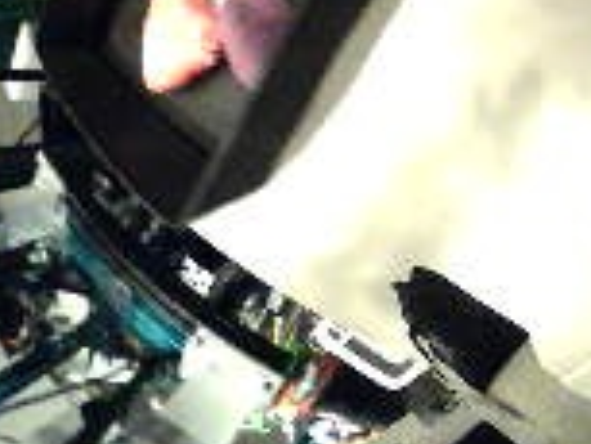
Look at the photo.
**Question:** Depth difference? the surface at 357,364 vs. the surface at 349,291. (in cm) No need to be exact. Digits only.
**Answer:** 71

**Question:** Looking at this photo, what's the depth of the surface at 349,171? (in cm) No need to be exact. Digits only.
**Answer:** 32

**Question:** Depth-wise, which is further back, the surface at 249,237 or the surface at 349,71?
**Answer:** surface at 249,237

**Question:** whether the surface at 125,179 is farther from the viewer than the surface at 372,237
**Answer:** No

